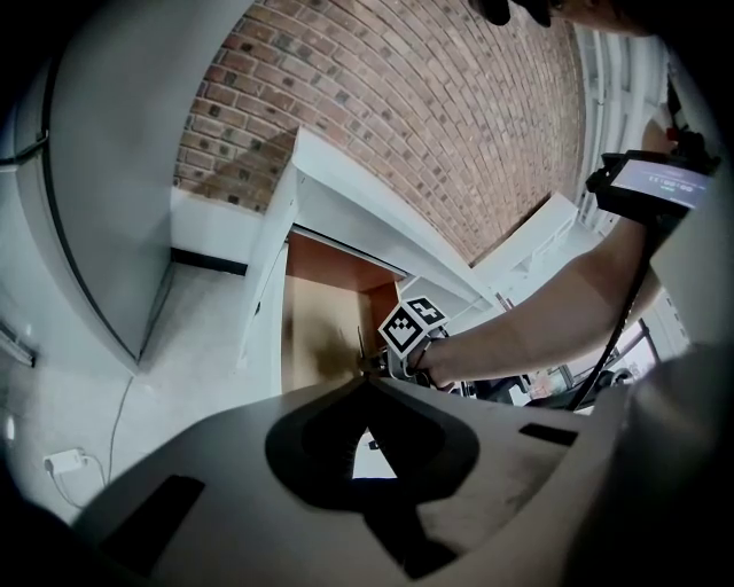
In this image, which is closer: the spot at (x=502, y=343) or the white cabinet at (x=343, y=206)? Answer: The spot at (x=502, y=343).
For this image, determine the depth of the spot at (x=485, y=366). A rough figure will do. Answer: Around 0.18 meters.
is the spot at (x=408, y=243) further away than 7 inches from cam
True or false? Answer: True.
